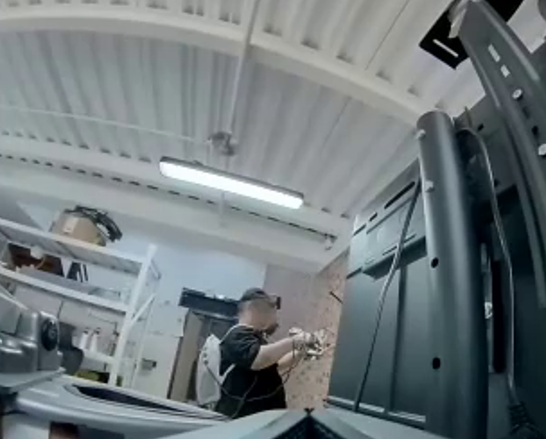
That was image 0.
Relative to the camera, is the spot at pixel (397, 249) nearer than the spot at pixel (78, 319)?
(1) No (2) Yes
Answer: (2) Yes
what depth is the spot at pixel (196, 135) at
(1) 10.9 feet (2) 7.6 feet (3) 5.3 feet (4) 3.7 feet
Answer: (2) 7.6 feet
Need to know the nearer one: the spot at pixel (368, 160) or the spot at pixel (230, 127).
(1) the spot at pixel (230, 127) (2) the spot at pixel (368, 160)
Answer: (1) the spot at pixel (230, 127)
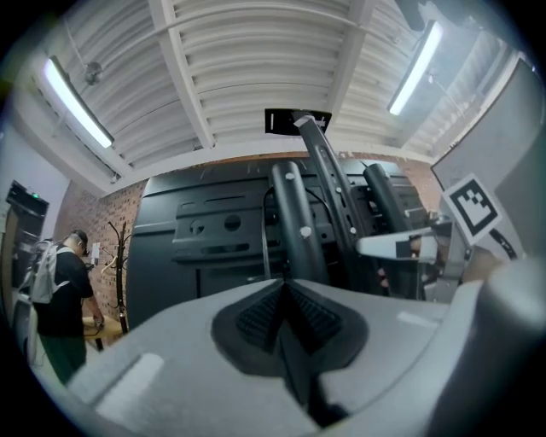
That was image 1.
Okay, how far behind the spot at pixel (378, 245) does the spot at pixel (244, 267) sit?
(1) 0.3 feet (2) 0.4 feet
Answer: (2) 0.4 feet
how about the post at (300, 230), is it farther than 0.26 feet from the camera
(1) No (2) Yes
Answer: (2) Yes
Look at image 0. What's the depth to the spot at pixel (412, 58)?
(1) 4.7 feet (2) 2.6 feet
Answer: (1) 4.7 feet
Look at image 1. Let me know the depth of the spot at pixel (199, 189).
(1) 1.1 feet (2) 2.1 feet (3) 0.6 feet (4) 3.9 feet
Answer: (1) 1.1 feet
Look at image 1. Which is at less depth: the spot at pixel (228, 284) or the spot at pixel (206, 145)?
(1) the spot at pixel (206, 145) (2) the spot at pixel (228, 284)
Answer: (2) the spot at pixel (228, 284)
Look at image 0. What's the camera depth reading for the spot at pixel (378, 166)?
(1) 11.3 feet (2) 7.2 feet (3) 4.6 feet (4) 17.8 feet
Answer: (2) 7.2 feet
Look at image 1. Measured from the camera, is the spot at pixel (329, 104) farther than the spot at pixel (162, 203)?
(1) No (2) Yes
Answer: (2) Yes
